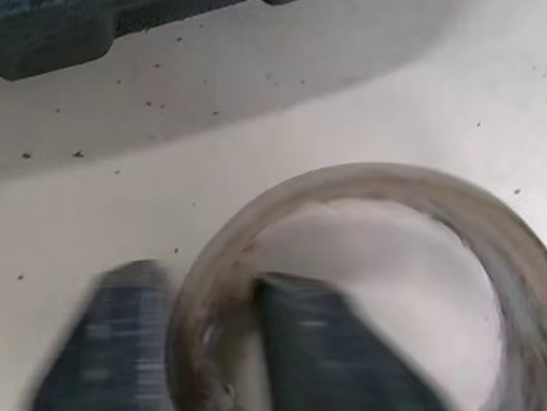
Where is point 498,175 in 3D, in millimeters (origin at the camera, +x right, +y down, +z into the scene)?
(39, -5, 129)

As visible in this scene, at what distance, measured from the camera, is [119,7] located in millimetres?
93

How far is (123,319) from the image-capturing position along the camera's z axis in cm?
9.1

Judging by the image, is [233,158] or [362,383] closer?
[362,383]

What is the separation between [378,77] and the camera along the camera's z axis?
0.13 m

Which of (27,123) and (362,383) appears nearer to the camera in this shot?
(362,383)

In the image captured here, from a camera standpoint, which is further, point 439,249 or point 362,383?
point 439,249

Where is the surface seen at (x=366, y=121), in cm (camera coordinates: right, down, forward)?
(1.6, -1.4, 12.5)

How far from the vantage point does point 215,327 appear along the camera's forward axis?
11.2 centimetres

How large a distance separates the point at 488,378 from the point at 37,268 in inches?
3.09

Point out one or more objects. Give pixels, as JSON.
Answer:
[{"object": "tape roll", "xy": [380, 327]}]

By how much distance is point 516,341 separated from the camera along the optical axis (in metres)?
0.12

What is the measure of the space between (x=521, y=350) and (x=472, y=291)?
1.5 centimetres

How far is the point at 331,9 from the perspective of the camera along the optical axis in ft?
0.42

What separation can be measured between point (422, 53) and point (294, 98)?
25 mm

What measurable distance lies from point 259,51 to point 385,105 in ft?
0.08

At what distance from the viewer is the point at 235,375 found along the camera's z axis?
0.368 ft

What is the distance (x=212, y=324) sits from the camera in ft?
0.37
